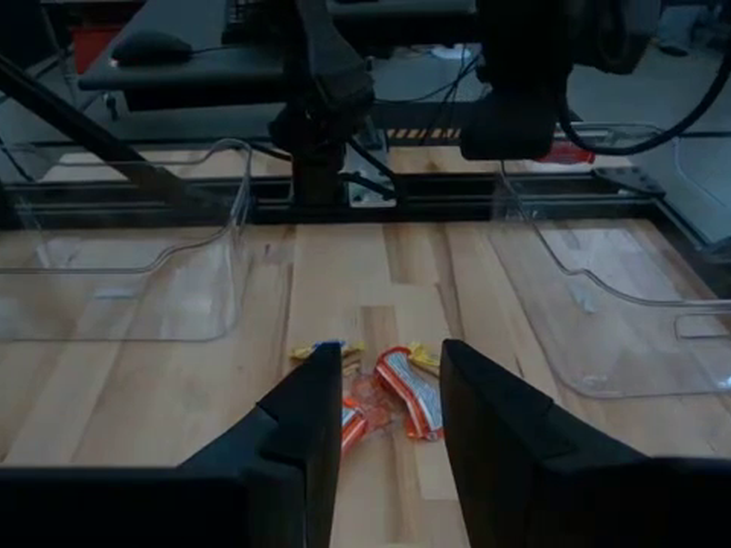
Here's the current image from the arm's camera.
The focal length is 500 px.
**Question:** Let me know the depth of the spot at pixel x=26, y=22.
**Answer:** 2934 millimeters.

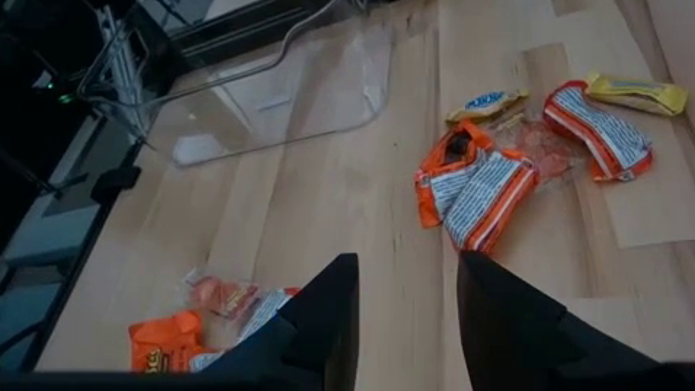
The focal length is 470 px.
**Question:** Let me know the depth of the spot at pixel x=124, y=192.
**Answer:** 479 millimeters.

